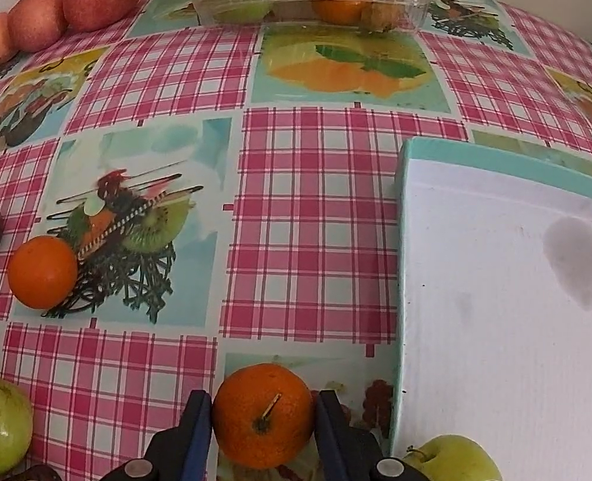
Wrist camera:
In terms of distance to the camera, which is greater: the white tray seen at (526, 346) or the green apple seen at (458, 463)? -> white tray
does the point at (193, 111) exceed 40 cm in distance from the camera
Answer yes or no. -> no
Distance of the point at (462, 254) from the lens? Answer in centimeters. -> 15.4
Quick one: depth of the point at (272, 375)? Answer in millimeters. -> 112
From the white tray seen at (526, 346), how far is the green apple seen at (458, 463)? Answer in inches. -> 3.0
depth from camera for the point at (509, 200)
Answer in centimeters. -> 16.6
